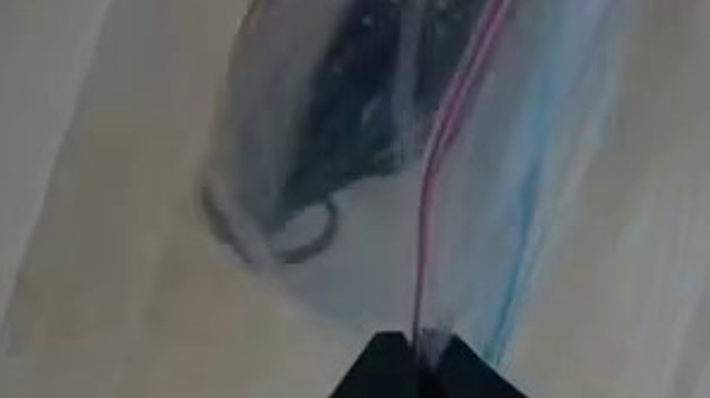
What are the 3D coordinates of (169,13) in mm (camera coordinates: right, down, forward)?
(-63, -62, 261)

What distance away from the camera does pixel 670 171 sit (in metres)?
0.322

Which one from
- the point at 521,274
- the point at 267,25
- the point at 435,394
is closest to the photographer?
the point at 435,394

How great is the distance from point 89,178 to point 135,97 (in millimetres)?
31

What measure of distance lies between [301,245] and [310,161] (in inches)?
1.17

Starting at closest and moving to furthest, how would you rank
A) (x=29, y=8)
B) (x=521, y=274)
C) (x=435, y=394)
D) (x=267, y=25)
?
(x=435, y=394) → (x=29, y=8) → (x=267, y=25) → (x=521, y=274)

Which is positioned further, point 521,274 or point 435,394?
point 521,274

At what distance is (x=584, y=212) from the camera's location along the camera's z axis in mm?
310

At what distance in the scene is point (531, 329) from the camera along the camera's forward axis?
303 millimetres

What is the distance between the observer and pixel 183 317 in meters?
0.263

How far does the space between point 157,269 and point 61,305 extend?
0.033m

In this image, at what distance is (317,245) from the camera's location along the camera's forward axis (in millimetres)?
277

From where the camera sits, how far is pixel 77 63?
0.252 meters

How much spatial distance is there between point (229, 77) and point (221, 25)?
1.8cm

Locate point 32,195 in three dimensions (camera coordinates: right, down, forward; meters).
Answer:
(-0.105, -0.001, 0.248)

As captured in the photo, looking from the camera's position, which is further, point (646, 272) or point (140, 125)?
point (646, 272)

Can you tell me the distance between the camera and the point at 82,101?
0.829 ft

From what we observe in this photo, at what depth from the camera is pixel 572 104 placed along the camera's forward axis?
1.010 feet

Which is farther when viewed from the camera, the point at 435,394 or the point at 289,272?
the point at 289,272

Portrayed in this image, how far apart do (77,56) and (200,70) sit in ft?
0.130

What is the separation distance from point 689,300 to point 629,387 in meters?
0.044

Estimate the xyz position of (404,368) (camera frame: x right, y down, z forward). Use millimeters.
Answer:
(6, 20, 90)

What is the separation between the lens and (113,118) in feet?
0.839
